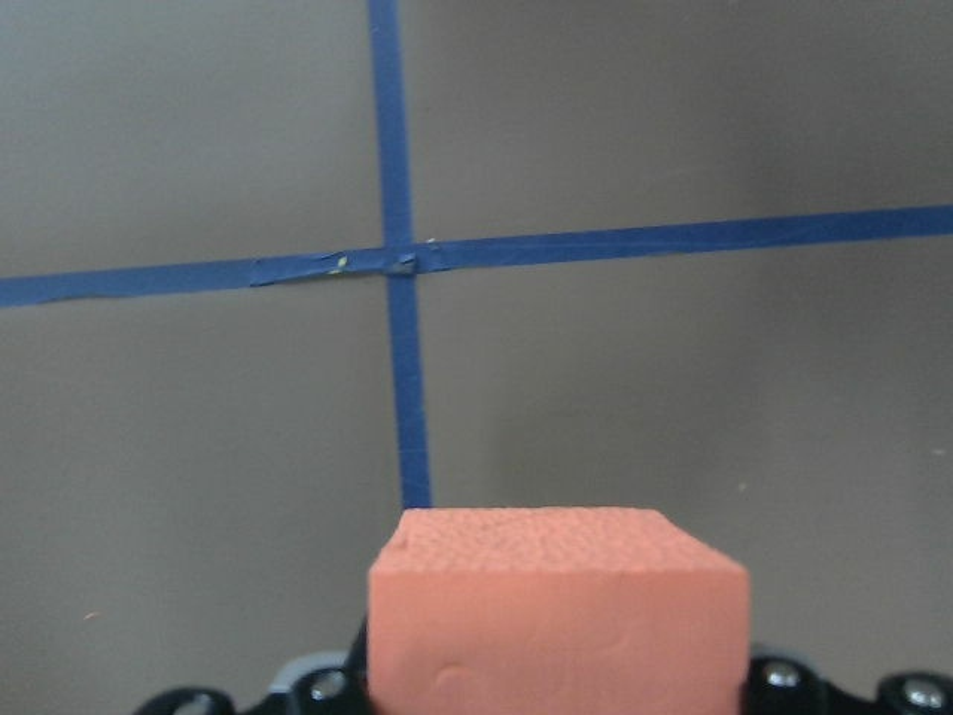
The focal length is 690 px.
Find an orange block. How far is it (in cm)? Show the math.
Location: (511, 611)
Opposite edges: (370, 611), (748, 611)
Size in the image = 748 - 370 = 378 px
Physical size ~ 6.3 cm
Distance from the camera = focal length * physical size / size in the image = 690 * 6.3 / 378 = 11.5 cm
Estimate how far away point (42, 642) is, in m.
0.229
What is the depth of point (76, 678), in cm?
22.8
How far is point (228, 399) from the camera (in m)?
0.230
